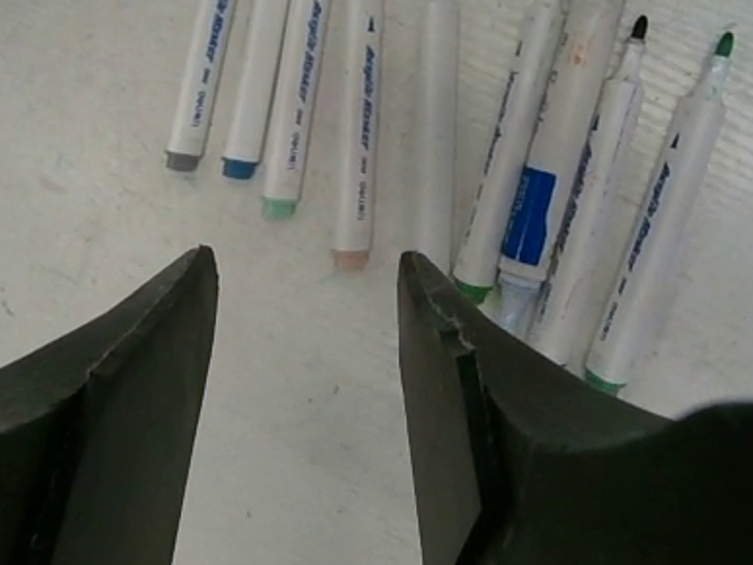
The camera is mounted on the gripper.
Along the gripper's pointing direction, the blue cap at 234,168 lies ahead of the fingertips by 0.09 m.
The straight-line distance between the gripper tips and the white pen at 191,123 is 0.13 m.
The green cap at 279,211 is at a depth of 0.26 m.
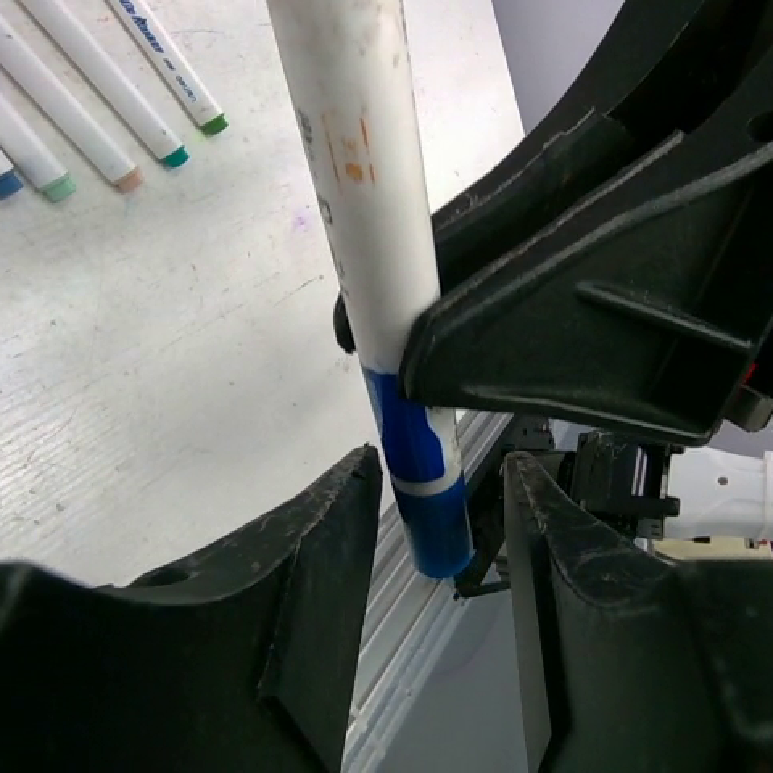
Along the gripper's pointing direction, the white pen at 68,33 lies ahead of the fingertips by 0.18 m.
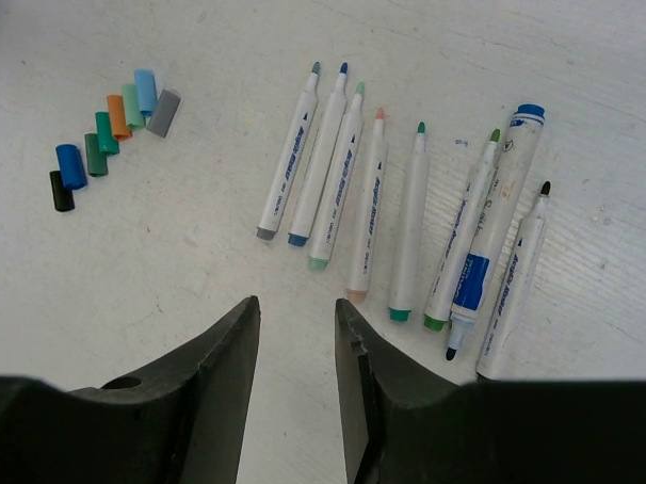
Along the gripper's pointing direction, the green cap at 433,324 lies ahead of the fingertips by 0.04 m.
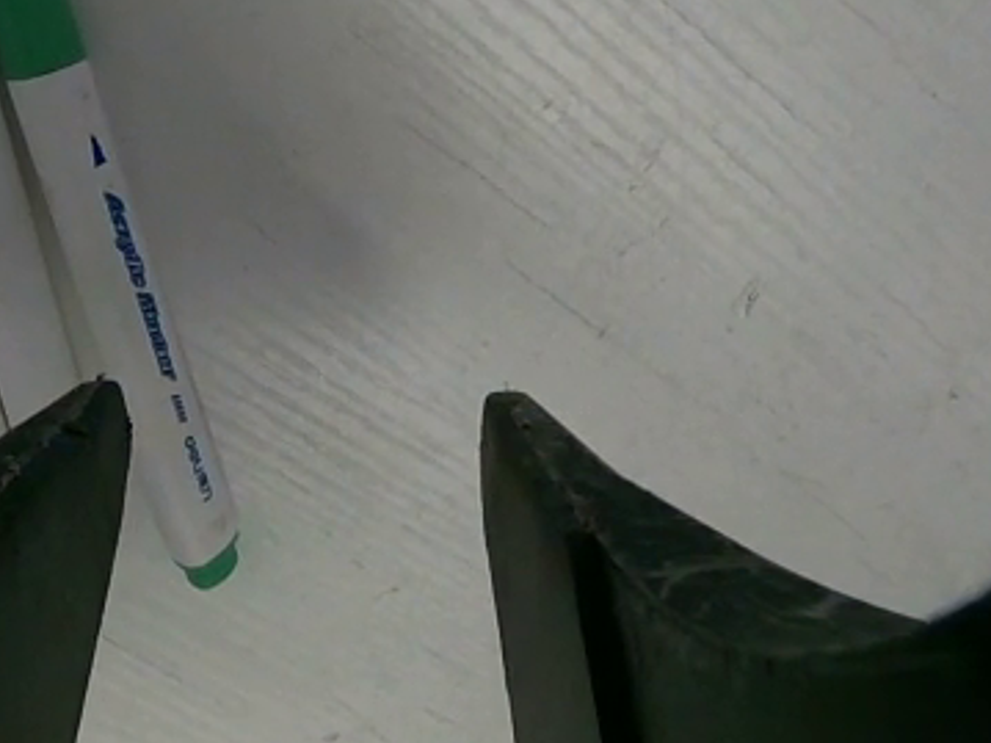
Along the gripper's pointing direction, the green cap at 23,6 lies ahead of the fingertips by 0.05 m.
